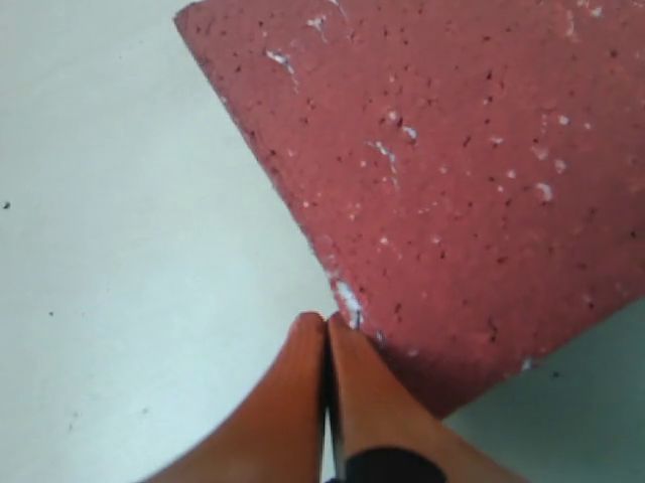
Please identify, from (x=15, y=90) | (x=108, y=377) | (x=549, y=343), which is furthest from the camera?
(x=15, y=90)

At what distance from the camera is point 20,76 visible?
0.229m

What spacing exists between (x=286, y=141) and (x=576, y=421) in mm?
122

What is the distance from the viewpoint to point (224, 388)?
174 millimetres

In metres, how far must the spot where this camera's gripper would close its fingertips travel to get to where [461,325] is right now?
0.033

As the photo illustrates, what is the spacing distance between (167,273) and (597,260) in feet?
0.474

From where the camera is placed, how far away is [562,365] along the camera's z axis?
0.157m

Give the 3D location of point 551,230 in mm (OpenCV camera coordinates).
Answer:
(49, 3, 106)

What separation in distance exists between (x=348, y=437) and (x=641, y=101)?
0.096 meters

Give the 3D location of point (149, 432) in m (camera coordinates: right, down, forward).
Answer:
(-0.060, 0.074, 0.175)

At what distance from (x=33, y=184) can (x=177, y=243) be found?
0.072 m

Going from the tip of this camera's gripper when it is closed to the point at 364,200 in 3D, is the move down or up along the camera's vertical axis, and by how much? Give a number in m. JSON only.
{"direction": "up", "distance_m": 0.036}

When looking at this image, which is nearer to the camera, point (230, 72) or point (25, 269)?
point (230, 72)

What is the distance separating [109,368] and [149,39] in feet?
0.459

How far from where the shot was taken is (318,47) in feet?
0.408

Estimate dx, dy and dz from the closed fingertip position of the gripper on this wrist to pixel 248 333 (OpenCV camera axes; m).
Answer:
(-0.028, 0.009, 0.058)

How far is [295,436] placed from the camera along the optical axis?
0.068 m

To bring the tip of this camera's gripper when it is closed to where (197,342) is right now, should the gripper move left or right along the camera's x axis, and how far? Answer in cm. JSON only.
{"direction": "left", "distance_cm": 4.7}

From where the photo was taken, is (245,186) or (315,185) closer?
(315,185)

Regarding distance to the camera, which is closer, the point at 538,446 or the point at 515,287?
the point at 515,287

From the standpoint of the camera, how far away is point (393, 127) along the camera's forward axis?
0.380 ft

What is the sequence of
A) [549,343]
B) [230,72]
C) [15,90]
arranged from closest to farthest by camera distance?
[549,343], [230,72], [15,90]

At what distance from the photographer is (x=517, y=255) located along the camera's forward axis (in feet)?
0.346

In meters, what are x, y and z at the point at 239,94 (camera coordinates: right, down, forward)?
(-0.021, -0.032, 0.126)

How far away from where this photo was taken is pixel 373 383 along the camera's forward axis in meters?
0.083

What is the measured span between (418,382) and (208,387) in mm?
97

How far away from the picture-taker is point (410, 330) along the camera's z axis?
10.5cm
